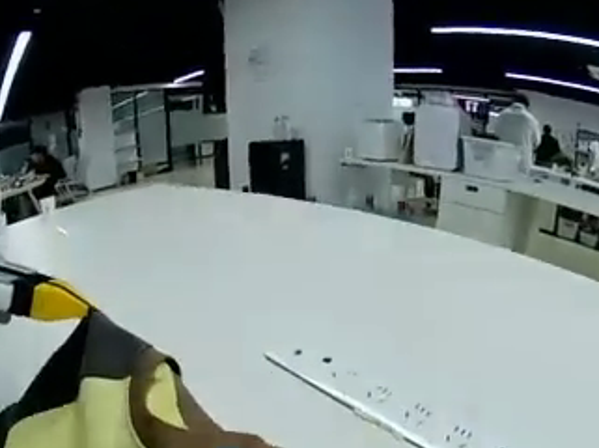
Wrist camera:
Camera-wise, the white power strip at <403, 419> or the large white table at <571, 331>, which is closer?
The white power strip
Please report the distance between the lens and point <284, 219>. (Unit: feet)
Roughly 3.2 feet
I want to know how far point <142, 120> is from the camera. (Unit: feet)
Roughly 18.8 feet
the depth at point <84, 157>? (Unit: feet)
Roughly 16.6 feet
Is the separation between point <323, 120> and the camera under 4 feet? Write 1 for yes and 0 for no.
0
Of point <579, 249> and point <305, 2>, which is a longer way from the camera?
Point <579, 249>
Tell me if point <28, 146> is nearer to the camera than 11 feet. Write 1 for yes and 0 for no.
0
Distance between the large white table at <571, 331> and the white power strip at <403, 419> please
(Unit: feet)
Roughly 1.1 feet
